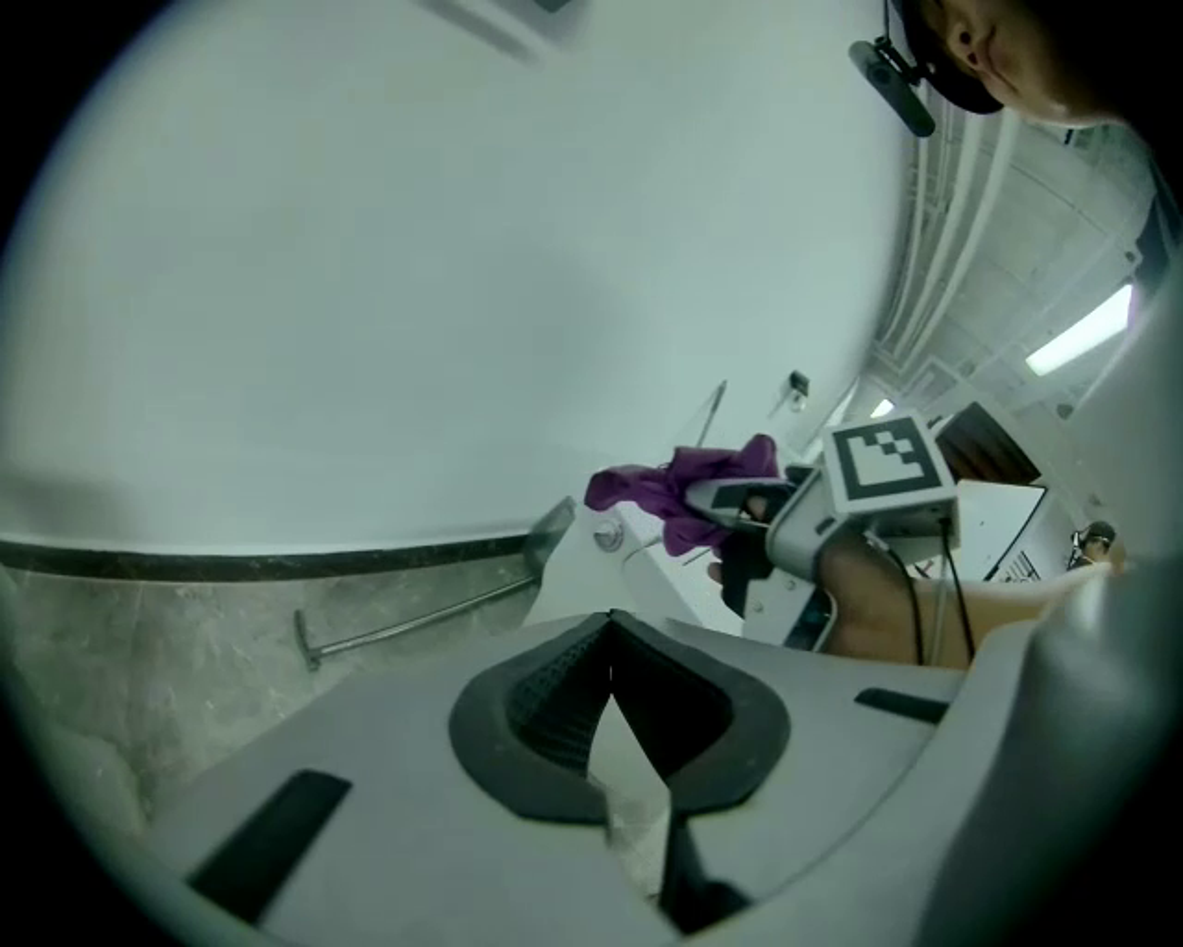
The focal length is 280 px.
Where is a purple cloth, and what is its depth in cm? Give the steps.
Location: (658, 491)
Endpoints: (674, 453), (698, 546)
Apparent span = √((698 - 674)² + (546 - 453)²) = 96 px
Physical span ≈ 8.5 cm
Distance from the camera = focal length × physical span / apparent span = 280 × 8.5 / 96 = 24.8 cm
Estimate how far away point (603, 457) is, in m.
0.814
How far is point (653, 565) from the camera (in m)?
0.338
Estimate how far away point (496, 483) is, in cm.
62.8
